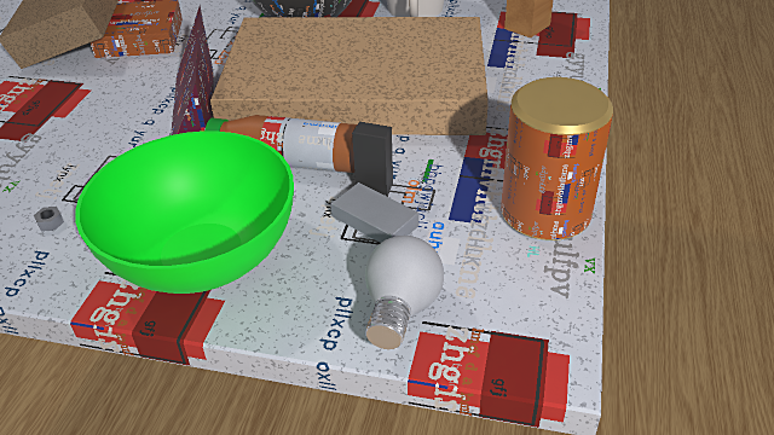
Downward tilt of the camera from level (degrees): 41 deg
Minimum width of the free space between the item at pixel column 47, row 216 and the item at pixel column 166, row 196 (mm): 63 mm
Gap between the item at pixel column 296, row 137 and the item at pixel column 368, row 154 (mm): 8 mm
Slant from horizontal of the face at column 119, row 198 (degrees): 64 deg
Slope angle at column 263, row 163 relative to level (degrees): 73 deg
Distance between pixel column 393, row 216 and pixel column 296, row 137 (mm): 118 mm
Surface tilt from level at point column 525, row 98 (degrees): 0 deg
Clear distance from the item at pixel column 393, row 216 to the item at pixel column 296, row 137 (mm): 20 mm
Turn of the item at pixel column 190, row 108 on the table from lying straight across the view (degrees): 81 deg
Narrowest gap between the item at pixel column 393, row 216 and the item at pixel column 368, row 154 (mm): 6 mm
